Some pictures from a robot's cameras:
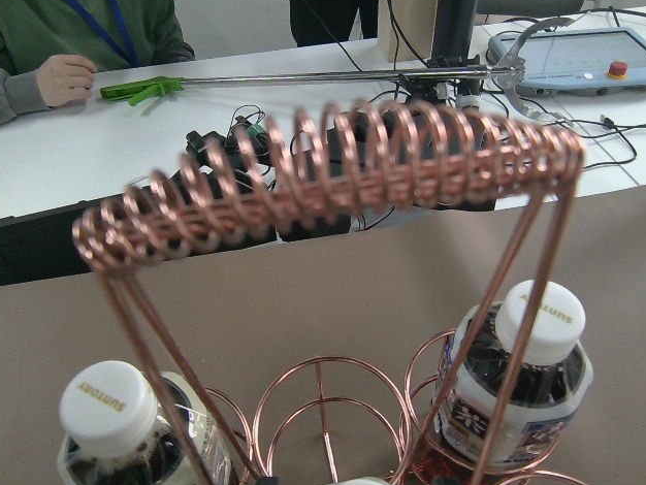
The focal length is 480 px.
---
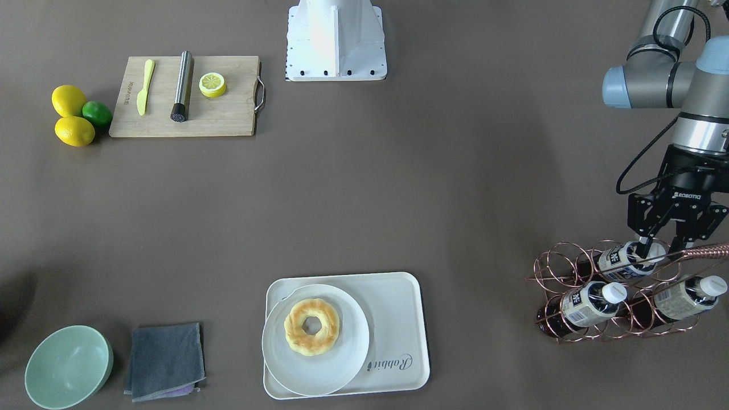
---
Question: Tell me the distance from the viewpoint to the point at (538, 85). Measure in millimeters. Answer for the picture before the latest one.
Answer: 858

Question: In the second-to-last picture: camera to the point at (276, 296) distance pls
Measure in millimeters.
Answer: 466

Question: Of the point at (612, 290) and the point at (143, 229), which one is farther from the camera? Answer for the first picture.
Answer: point at (612, 290)

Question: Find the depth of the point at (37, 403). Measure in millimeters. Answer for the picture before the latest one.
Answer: 399

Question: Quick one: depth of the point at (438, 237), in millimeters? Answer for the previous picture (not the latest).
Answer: 508

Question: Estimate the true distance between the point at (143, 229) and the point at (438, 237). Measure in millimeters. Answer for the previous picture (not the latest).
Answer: 453

